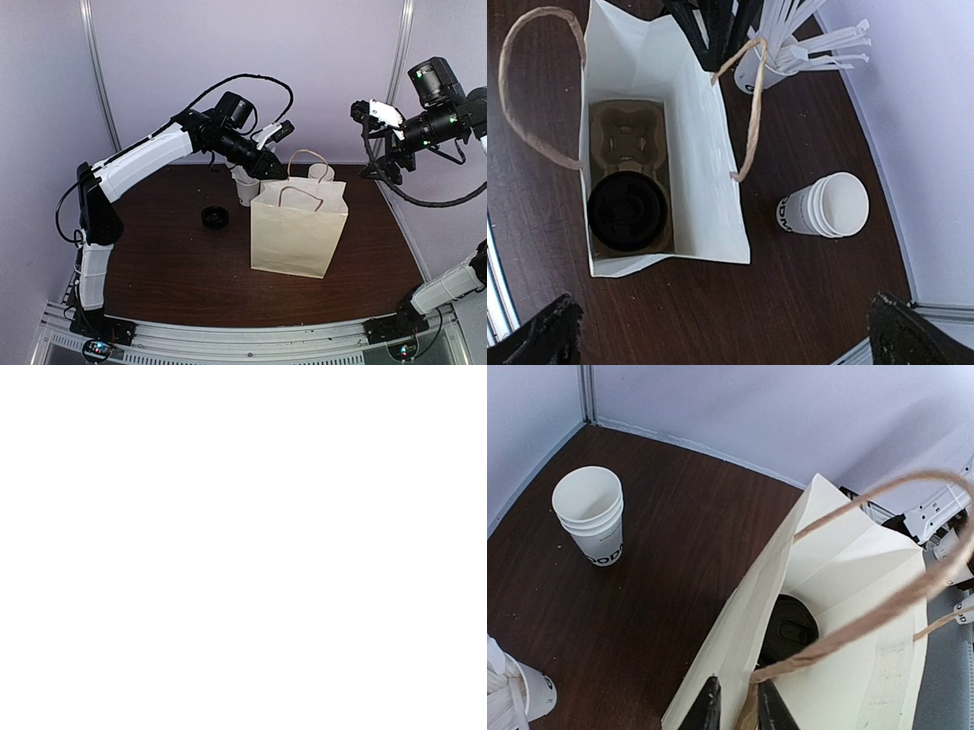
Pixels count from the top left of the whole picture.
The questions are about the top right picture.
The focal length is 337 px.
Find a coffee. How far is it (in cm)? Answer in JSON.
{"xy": [627, 206], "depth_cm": 35.1}
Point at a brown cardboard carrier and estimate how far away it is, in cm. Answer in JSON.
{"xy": [627, 131], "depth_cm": 48.8}
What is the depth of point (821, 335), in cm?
51.0
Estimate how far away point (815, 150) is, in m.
0.609
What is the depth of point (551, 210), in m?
0.420
